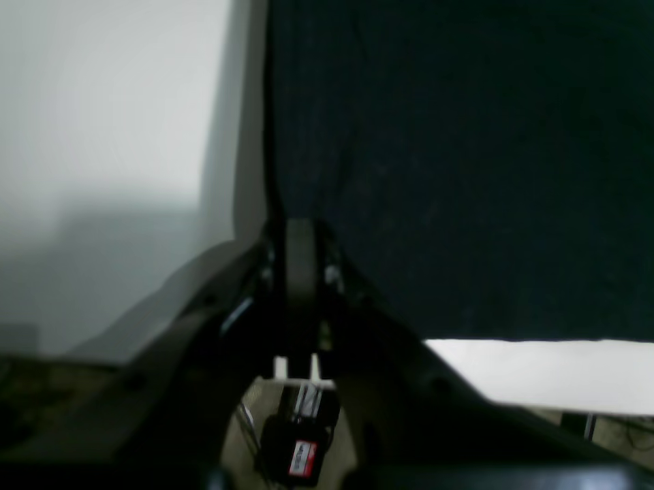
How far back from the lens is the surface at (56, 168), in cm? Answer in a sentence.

The camera is separated from the surface at (56, 168) by 10.9 cm.

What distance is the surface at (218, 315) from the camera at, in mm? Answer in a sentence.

The surface at (218, 315) is at a depth of 76 mm.

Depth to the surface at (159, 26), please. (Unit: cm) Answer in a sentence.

The depth of the surface at (159, 26) is 11.9 cm.

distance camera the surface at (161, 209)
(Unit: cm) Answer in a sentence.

In this image, the depth of the surface at (161, 209) is roughly 12.0 cm.

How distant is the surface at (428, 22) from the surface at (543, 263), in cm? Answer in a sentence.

The vector from the surface at (543, 263) to the surface at (428, 22) has a length of 11.8 cm.

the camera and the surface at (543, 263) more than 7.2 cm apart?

yep

